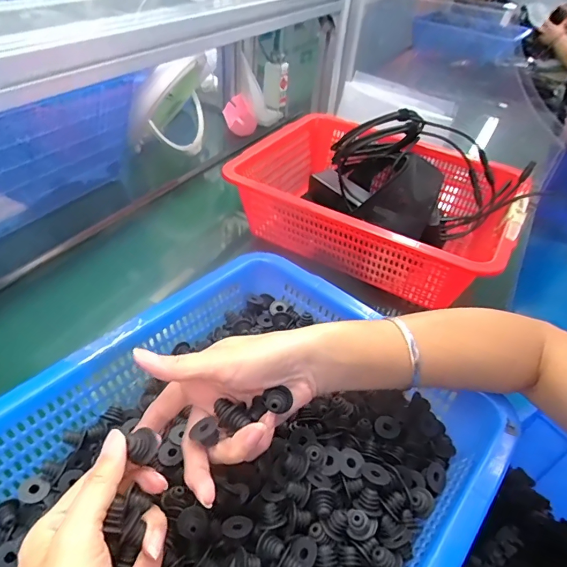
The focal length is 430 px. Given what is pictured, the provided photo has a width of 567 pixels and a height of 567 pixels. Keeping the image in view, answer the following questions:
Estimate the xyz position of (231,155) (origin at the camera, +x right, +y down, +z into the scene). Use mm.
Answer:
(-124, -303, 1018)

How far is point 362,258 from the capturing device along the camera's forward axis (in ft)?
1.912

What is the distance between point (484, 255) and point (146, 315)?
58.0 centimetres

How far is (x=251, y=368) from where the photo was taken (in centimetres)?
27.9

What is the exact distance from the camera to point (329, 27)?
0.805m

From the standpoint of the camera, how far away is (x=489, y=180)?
0.677 meters

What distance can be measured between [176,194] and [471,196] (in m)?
0.567

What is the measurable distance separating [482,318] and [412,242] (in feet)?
0.582

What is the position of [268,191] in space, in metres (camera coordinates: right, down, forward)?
(-0.020, -0.123, 0.572)

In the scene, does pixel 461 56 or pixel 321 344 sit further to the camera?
pixel 461 56

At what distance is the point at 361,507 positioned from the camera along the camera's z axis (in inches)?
12.07

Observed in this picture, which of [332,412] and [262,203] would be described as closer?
[332,412]

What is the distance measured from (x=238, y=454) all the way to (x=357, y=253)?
0.367 metres

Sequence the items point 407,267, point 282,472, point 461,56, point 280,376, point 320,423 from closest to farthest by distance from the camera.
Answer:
1. point 280,376
2. point 282,472
3. point 320,423
4. point 407,267
5. point 461,56

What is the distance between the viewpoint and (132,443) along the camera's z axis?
248mm

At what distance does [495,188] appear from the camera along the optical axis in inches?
27.01

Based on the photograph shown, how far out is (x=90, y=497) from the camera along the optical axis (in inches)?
8.65

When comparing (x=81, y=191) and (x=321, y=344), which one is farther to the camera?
(x=81, y=191)

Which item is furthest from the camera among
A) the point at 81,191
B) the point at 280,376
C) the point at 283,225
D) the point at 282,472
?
the point at 81,191

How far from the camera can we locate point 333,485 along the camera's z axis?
0.321m

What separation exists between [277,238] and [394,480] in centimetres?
40.6

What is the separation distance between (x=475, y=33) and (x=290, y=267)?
1482mm

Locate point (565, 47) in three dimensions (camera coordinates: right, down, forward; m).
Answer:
(1.247, -1.045, 1.898)
